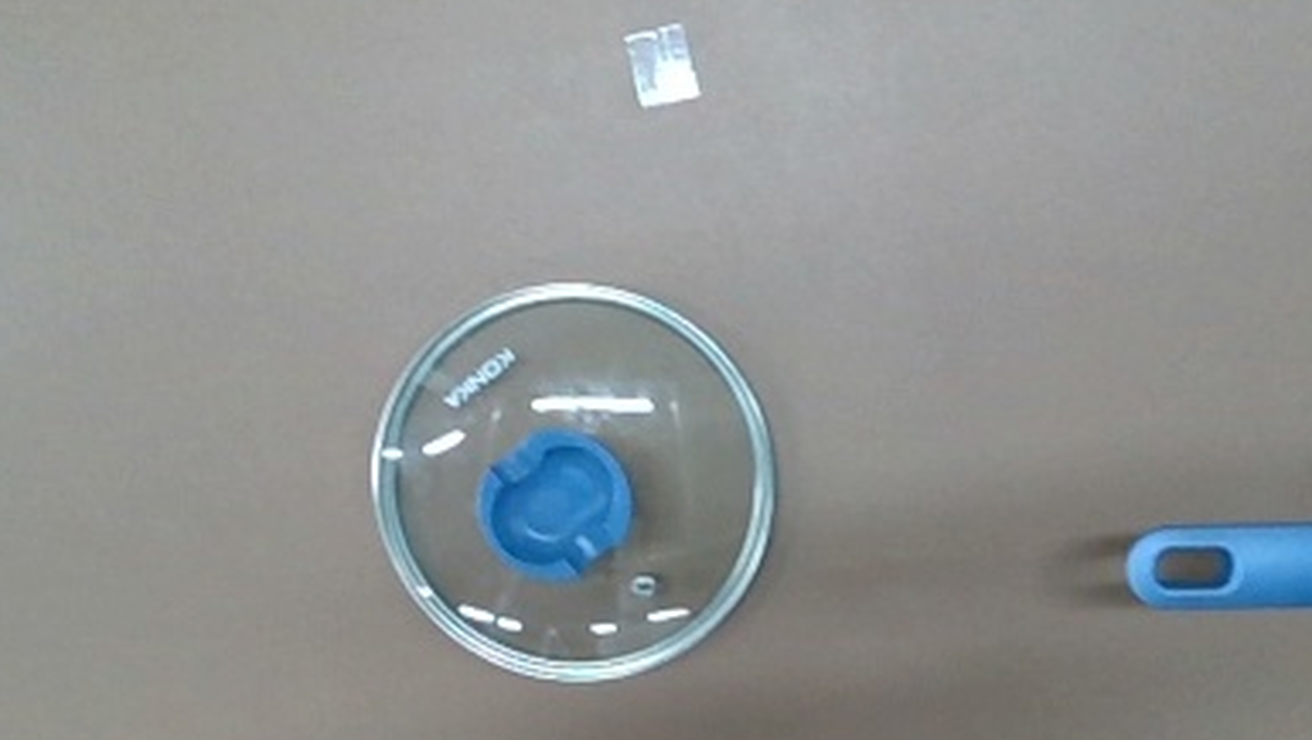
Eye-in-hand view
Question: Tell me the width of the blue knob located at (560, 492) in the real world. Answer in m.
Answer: approximately 0.062 meters

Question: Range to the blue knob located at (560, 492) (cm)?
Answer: approximately 54.0 centimeters

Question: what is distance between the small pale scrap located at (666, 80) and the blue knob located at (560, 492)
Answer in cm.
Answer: approximately 17.7 centimeters

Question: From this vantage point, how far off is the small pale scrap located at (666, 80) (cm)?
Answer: approximately 55.1 centimeters

